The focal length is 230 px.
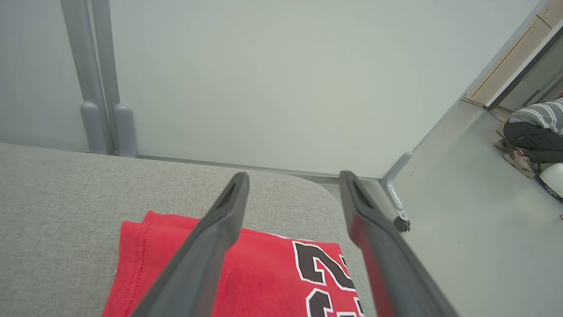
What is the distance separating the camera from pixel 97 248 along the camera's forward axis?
204mm

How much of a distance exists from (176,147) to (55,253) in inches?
15.75

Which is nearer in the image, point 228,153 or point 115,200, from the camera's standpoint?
point 115,200

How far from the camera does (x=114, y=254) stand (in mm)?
205

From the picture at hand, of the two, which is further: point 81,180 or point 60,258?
point 81,180

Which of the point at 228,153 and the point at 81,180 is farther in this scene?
the point at 228,153

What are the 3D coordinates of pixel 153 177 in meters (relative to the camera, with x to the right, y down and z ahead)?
(-0.164, 0.025, 0.291)

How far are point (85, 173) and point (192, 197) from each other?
0.406ft

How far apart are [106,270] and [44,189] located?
12.1 centimetres

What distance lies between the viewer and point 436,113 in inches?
24.29

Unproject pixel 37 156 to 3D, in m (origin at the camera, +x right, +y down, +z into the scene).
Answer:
(-0.288, -0.002, 0.257)

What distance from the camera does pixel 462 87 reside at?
0.569 m

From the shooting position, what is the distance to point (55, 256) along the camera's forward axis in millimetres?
187

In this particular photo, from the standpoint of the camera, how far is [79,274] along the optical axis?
184 millimetres

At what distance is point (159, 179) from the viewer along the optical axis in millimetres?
291

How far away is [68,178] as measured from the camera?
0.248 m

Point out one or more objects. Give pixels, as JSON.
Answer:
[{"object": "folded garment", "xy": [247, 281]}]

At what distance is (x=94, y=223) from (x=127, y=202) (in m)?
0.037
